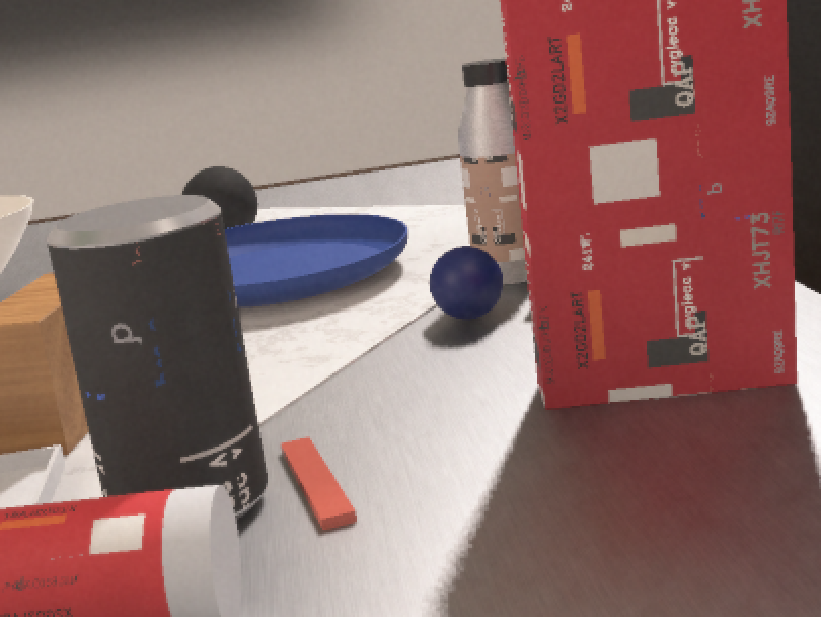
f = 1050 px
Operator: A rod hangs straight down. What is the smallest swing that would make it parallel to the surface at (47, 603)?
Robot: 7°
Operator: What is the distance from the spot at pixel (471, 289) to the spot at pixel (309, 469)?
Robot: 19.3cm
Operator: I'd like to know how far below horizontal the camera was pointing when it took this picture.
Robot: 17°
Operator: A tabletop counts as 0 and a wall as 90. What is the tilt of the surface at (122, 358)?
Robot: 90°
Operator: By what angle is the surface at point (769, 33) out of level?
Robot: 90°
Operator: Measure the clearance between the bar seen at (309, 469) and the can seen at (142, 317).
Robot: 1.2cm
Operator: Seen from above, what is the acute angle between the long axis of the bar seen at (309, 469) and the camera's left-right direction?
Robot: 72°
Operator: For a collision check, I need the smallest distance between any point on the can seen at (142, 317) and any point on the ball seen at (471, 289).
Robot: 19.2cm
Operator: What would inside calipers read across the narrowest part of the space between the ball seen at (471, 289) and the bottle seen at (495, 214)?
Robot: 3.7cm
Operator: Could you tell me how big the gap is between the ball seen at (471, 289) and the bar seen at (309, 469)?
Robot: 16.0cm
